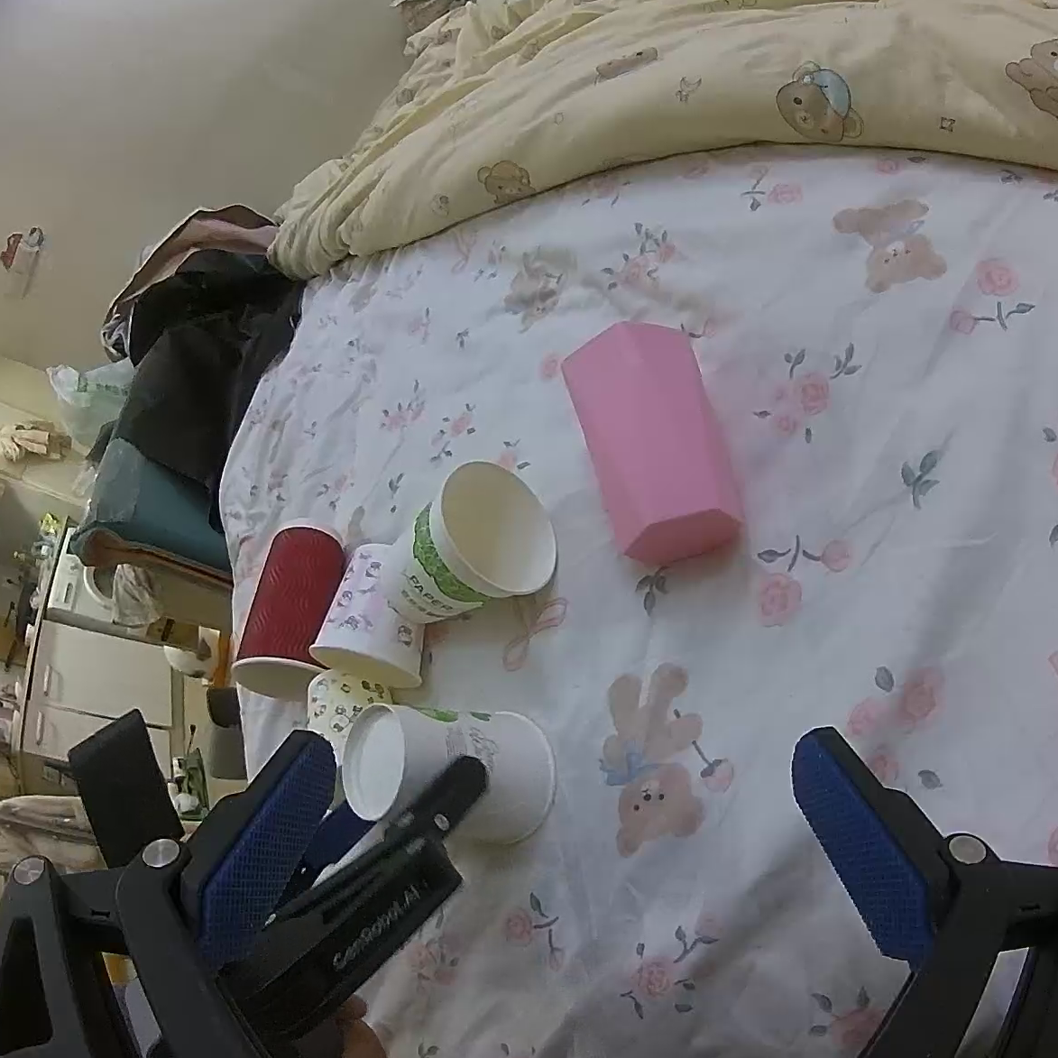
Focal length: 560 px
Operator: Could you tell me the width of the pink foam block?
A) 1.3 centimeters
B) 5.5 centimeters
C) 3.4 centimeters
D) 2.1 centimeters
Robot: B
